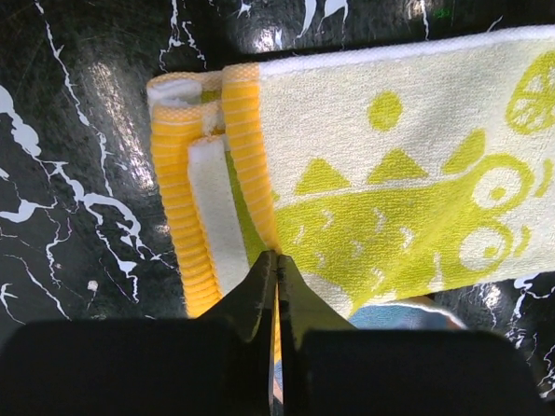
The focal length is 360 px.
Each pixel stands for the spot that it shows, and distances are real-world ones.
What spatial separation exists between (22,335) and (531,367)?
1.259 ft

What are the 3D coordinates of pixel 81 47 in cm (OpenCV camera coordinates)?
(-6.9, -5.6, 12.8)

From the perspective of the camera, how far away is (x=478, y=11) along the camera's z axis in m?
0.145

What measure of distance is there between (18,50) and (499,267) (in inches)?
9.44

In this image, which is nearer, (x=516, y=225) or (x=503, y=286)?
(x=516, y=225)

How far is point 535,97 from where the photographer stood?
152mm

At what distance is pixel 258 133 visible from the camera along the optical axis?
136 mm

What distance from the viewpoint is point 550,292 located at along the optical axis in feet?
0.831

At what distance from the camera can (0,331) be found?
184 millimetres

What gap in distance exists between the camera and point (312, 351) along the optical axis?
0.033m

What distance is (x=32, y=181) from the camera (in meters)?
0.149

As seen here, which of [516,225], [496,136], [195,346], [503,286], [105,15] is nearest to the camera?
[195,346]

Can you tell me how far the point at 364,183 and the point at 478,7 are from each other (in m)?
0.083

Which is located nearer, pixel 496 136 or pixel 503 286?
pixel 496 136

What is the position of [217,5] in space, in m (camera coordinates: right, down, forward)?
(-0.021, -0.072, 0.129)

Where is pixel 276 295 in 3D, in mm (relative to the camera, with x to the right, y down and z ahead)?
(0, 25, 104)

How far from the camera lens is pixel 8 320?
182 mm

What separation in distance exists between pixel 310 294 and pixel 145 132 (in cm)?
9.6

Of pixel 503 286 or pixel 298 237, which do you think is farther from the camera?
pixel 503 286

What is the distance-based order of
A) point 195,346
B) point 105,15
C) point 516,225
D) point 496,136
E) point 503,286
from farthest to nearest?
point 503,286 > point 516,225 > point 496,136 > point 105,15 > point 195,346

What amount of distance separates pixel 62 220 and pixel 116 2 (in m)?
0.092

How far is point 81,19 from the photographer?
0.124 meters

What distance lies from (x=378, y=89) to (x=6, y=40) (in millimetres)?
132
